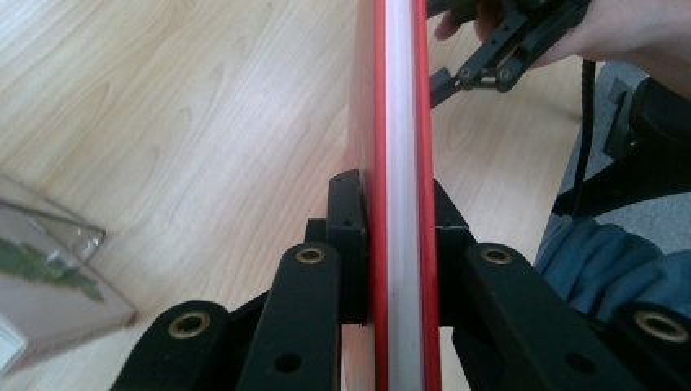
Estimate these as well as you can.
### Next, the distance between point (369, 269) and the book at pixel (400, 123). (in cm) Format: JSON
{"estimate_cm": 3.3}

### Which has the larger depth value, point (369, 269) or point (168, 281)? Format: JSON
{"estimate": "point (168, 281)"}

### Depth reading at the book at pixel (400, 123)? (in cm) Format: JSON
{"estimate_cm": 7.4}

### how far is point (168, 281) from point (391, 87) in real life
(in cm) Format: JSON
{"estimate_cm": 25.7}

